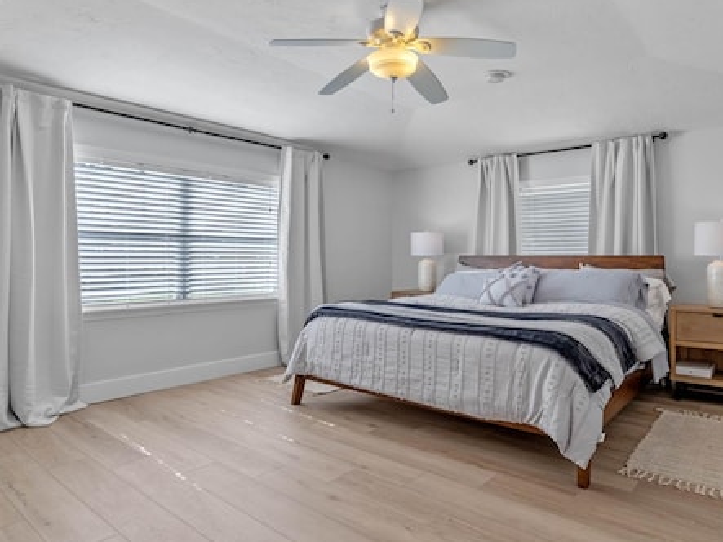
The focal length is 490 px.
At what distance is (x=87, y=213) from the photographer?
3.93m

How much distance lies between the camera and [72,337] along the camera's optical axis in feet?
12.2

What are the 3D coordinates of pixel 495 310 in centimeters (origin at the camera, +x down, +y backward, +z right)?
(29, -351, 98)

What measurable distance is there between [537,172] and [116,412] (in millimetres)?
4264

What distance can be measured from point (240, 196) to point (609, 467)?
3.85 m

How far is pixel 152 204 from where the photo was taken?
4.28 metres

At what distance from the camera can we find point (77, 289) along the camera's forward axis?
12.3 feet

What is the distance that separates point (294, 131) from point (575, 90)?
2518mm

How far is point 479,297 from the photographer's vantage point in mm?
4188

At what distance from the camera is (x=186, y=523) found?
6.93 feet

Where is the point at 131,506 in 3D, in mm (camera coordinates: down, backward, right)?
(1022, -2269, -986)

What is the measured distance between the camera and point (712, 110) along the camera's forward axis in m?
3.55

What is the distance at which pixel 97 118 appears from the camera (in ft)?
12.9

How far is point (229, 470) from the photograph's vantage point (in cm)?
261

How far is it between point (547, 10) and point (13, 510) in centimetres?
349

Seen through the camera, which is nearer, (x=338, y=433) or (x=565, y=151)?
(x=338, y=433)

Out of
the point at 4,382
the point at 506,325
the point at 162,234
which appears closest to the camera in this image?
the point at 506,325

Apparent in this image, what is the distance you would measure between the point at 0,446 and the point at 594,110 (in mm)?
4651

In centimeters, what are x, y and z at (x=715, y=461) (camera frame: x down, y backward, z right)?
(100, -247, 187)

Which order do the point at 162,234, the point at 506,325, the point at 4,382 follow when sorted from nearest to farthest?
the point at 506,325 < the point at 4,382 < the point at 162,234

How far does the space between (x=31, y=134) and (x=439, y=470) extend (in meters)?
3.40

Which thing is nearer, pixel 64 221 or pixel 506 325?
pixel 506 325

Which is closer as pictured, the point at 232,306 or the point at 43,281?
the point at 43,281
